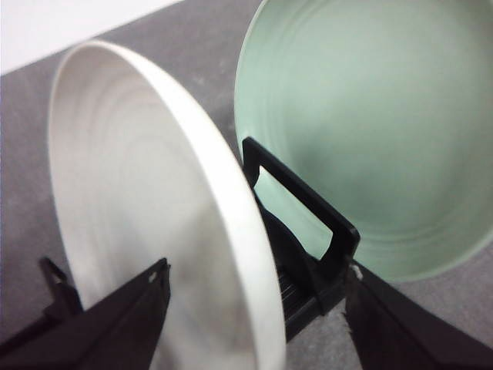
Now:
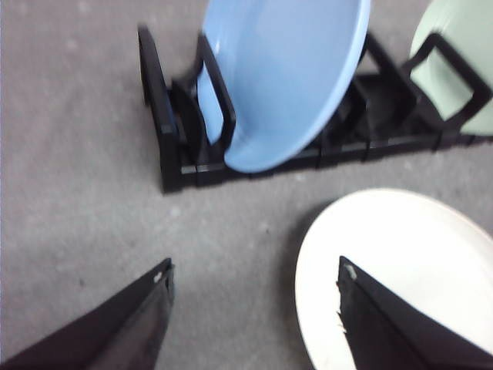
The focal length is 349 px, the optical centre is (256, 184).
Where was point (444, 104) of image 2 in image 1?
[311, 230]
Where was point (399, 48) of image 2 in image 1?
hidden
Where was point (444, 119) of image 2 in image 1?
[316, 262]
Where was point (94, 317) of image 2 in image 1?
on the gripper
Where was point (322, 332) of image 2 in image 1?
out of view
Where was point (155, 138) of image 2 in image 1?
out of view
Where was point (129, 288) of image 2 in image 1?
on the gripper
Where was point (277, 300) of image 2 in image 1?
out of view
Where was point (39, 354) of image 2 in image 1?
on the gripper
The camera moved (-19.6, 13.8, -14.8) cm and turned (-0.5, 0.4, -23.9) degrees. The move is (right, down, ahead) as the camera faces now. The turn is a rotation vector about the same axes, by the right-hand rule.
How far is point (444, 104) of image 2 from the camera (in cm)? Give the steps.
Match in image 1: (311, 230)
Lens distortion: small
Corrected for the turn = (311, 230) rotated by (0.5, -0.4, 23.9) degrees = (286, 245)
Shift in x = 286 - 444 = -158 px
Pixels from centre = 286 - 256 = 30 px
Depth = (focal length * move right - pixels from centre * move ahead) / shift = (349 * (-19.6) - 30 * (-14.8)) / (-158) = (-6840.4 - (-444)) / (-158) = -6396.4 / (-158) = 40.5 cm
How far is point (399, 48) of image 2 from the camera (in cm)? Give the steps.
Match in image 1: hidden, so can't triangulate
Depth ≈ 51.1 cm
